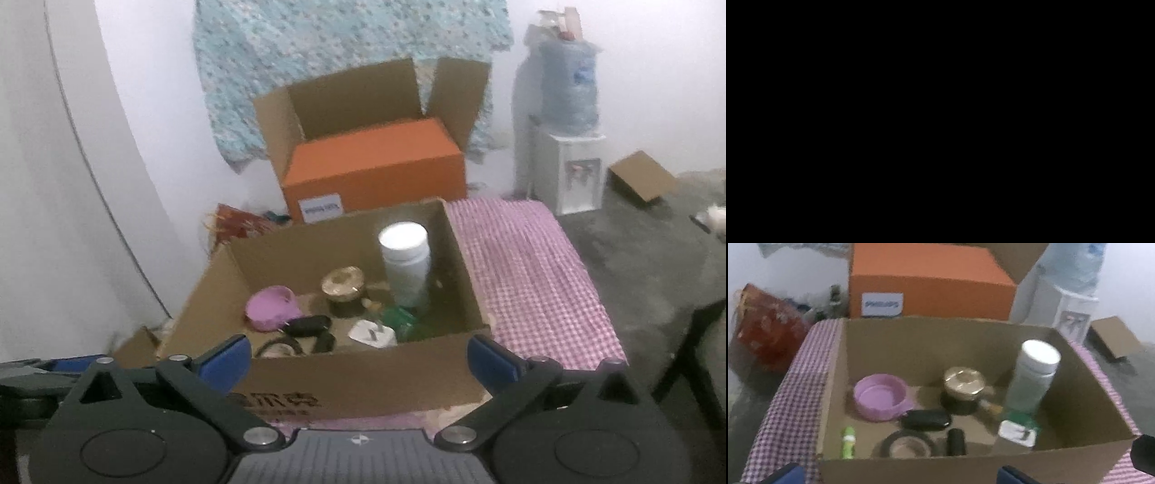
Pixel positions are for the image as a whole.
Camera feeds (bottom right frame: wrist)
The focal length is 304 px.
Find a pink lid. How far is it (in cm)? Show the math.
Location: (880, 396)
Opposite edges: (854, 405), (908, 389)
Span in the image = sqrt((908 - 854)**2 + (405 - 389)**2) = 56 px
Actual span ~ 7.6 cm
Distance from the camera = focal length * actual span / span in the image = 304 * 7.6 / 56 = 41.3 cm
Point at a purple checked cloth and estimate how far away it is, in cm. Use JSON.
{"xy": [786, 413], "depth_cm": 39.5}
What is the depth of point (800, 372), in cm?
46.2
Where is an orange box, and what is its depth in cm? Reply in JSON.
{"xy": [927, 279], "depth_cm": 67.5}
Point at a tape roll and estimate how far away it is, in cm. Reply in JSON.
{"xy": [905, 447], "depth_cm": 35.5}
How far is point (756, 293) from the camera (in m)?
1.03
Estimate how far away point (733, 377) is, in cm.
106.6
